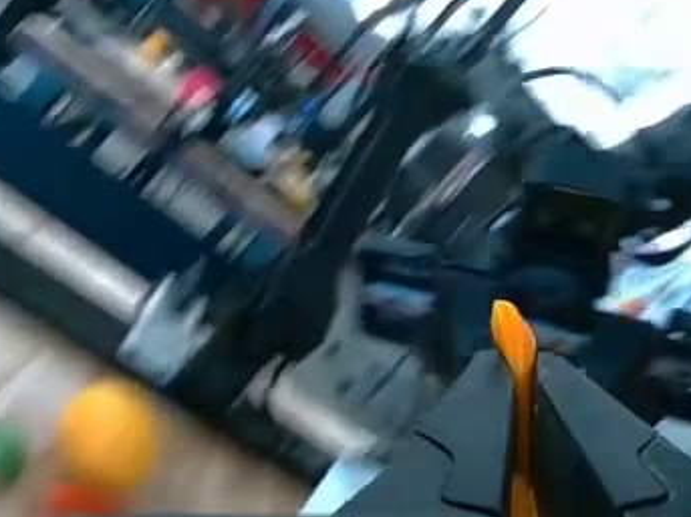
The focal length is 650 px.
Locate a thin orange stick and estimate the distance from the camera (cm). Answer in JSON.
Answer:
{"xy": [514, 353], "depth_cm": 9.7}

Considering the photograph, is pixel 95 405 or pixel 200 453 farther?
pixel 200 453

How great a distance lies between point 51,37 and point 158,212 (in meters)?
0.46

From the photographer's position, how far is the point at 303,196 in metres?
1.82

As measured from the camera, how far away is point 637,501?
2.16 inches

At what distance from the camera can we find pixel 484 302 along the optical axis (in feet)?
0.97

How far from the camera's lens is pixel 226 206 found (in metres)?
1.58

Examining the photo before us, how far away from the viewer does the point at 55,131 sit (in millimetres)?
1489

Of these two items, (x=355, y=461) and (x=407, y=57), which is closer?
(x=355, y=461)

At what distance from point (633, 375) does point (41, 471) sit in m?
0.37

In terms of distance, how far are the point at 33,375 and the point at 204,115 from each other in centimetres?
124.9

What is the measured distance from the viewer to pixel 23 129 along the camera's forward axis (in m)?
1.47

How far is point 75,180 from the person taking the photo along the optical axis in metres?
1.49

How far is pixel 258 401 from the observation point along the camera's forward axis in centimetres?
67.3

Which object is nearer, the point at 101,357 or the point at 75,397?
the point at 75,397

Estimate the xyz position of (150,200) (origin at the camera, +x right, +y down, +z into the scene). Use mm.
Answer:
(-411, -125, 1505)

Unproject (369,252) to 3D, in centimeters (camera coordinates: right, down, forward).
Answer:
(1.3, -0.3, 31.9)
